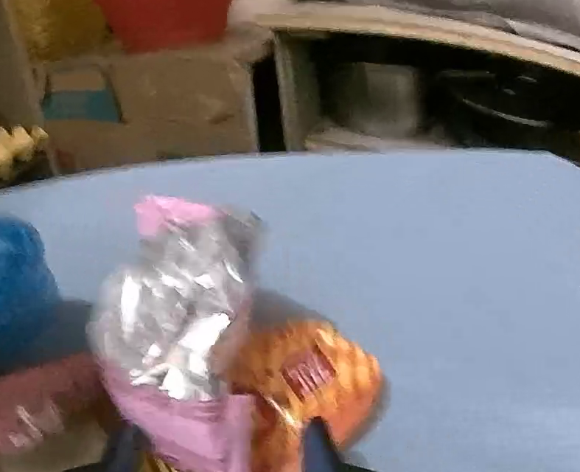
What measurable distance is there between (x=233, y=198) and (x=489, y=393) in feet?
0.591

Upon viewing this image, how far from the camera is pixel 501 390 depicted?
0.520 ft

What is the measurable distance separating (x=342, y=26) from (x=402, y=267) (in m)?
0.437

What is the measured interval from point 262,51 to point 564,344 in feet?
1.697

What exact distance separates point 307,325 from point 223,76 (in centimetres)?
41.9

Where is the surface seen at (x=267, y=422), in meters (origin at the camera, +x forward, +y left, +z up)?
(0.134, 0.006, -0.058)

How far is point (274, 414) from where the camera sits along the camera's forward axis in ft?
0.445

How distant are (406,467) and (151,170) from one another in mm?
253

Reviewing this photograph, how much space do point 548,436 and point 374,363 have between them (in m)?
0.077

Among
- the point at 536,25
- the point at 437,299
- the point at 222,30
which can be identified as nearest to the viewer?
the point at 437,299

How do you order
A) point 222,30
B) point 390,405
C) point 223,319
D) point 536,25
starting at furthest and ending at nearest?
point 222,30 → point 536,25 → point 390,405 → point 223,319

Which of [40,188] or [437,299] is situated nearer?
[437,299]

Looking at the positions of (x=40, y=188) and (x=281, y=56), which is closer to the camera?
(x=40, y=188)

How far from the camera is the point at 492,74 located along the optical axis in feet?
2.120

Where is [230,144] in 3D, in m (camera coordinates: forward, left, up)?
(0.549, 0.070, 0.113)

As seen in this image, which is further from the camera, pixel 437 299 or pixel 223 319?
pixel 437 299

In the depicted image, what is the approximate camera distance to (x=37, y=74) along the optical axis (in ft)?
1.962

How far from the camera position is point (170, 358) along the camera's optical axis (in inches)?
4.26

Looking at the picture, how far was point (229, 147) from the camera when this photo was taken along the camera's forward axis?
549mm

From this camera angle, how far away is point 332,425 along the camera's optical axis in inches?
5.30

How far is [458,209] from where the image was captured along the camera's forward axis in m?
0.260

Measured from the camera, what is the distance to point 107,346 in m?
0.110

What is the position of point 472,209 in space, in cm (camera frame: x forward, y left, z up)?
(26.1, -11.0, 1.9)
